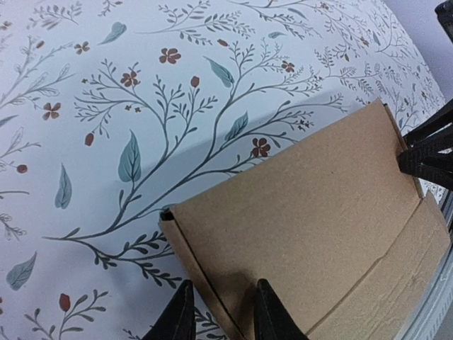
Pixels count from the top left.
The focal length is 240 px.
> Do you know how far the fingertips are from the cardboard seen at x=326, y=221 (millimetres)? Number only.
60
